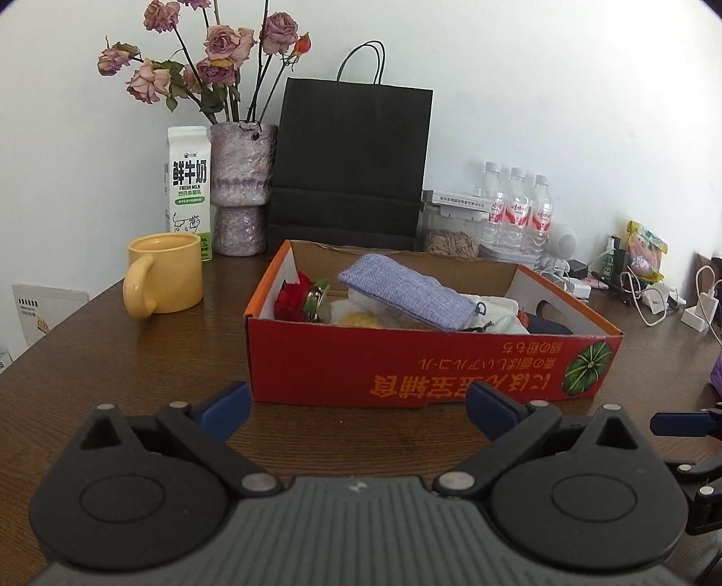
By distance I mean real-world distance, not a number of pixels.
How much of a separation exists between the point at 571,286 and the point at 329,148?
522mm

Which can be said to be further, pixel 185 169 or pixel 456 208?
pixel 456 208

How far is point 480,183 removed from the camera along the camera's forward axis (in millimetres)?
640

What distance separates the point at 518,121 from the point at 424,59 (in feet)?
0.79

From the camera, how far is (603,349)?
0.24 metres

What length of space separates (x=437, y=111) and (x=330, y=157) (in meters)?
0.26

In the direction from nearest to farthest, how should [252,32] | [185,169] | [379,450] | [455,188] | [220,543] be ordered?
[220,543] → [379,450] → [252,32] → [185,169] → [455,188]

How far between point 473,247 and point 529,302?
0.20 metres

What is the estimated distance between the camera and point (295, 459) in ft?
0.63

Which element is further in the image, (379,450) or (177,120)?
(177,120)

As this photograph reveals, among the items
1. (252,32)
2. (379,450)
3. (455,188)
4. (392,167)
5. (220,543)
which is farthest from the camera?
(455,188)

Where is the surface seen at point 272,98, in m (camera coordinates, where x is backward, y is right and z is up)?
(-0.555, -0.168, 0.394)

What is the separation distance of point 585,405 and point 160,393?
37.4 cm

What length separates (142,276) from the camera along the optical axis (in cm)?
29.0

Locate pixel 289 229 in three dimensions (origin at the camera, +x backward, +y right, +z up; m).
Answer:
(-0.563, -0.119, 0.123)

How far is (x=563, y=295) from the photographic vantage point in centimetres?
34.3

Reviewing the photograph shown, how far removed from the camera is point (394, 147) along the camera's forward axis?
51.6 cm

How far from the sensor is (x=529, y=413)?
0.09 m

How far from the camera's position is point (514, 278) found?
17.72 inches

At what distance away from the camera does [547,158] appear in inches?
24.64

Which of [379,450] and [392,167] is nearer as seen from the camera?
[379,450]

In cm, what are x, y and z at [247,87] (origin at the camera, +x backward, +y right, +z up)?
(-54.9, -22.3, 42.7)

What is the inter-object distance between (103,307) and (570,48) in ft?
3.46
